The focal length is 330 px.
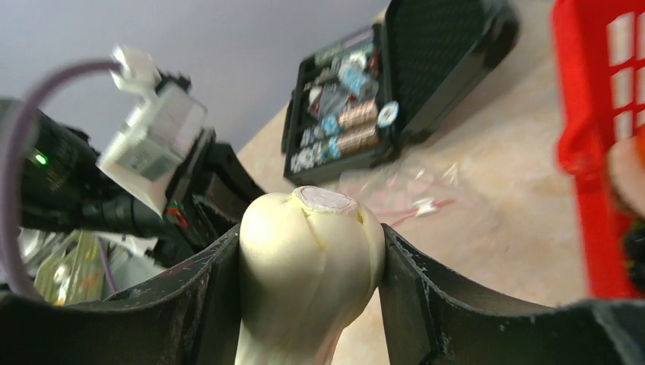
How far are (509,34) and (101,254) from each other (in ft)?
3.503

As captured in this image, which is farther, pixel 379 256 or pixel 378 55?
pixel 378 55

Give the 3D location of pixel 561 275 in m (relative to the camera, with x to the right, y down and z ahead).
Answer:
(0.256, 0.097, 0.348)

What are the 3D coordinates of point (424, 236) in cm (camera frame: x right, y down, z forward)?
(14.0, 7.1, 45.4)

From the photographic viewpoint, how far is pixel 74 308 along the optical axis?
0.042m

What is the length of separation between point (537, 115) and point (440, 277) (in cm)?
45.9

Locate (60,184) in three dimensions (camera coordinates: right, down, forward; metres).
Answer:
(-0.164, 0.000, 0.203)

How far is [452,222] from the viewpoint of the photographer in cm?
44.1

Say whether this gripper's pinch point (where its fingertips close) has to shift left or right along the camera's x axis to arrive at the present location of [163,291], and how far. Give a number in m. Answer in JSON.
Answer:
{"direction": "left", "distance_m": 0.032}

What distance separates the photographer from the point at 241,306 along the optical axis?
0.118 m

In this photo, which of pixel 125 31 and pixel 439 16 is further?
pixel 125 31

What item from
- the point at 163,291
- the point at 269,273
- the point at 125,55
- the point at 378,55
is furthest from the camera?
the point at 378,55

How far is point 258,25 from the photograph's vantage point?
2.392 ft

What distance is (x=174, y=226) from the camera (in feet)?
0.695

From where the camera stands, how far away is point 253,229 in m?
0.113

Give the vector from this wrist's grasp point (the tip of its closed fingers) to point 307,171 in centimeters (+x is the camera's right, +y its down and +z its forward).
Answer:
(-2.2, -4.4, 42.3)

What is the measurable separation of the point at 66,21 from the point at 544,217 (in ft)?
2.694

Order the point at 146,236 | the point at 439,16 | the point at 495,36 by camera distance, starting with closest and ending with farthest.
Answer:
the point at 146,236 → the point at 495,36 → the point at 439,16

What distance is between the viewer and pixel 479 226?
1.374ft

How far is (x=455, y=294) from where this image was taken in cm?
7.4

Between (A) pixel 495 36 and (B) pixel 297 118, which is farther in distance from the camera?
(B) pixel 297 118

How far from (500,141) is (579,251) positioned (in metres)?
0.173

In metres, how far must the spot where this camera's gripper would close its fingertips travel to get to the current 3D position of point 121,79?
0.130

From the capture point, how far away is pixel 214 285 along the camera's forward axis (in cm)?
9.0

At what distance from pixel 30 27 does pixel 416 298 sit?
0.783 meters

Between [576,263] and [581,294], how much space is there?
32 millimetres

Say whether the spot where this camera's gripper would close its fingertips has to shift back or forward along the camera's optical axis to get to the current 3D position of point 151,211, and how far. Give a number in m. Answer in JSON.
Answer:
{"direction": "forward", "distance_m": 0.076}
